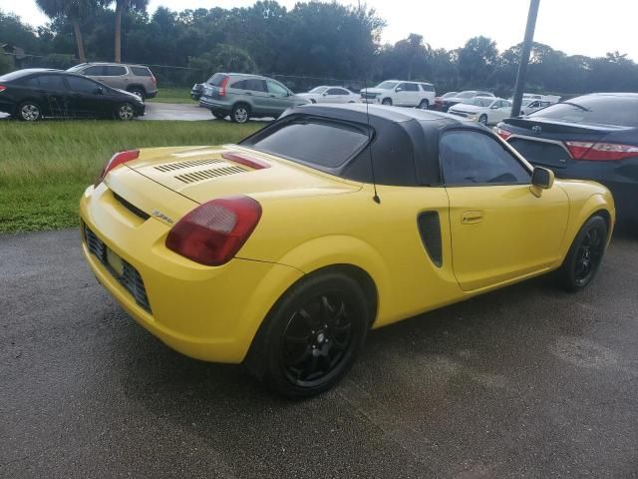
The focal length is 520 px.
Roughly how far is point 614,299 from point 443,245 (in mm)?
2198

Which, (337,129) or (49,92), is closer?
(337,129)

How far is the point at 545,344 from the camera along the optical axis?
3438mm

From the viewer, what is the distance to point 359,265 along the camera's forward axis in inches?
102

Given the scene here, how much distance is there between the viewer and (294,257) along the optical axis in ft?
7.68

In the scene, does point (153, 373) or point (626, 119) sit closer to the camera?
point (153, 373)

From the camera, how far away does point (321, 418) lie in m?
2.52

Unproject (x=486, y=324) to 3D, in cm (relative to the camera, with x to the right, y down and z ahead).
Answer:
(119, 60, 366)

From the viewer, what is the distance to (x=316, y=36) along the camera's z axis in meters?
46.0

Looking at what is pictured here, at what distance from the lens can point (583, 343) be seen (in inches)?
137

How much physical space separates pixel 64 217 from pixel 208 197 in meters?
3.64

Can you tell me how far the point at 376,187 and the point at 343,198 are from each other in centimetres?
28

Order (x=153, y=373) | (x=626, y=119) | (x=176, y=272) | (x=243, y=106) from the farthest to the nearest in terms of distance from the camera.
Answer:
(x=243, y=106) > (x=626, y=119) > (x=153, y=373) > (x=176, y=272)

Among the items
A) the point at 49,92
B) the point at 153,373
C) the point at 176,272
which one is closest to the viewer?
the point at 176,272

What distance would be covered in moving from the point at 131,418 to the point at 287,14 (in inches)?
2048

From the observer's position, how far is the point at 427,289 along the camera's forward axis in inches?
117

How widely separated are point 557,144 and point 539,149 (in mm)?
221

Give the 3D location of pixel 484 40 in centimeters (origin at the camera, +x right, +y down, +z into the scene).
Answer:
(2253, -2700, 7012)

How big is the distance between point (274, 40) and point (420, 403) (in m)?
48.4

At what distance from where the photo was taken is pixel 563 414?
2.68 m

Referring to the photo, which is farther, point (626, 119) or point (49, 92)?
point (49, 92)

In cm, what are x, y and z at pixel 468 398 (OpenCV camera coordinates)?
(79, 85, 275)

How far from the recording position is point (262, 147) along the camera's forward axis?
3.49m
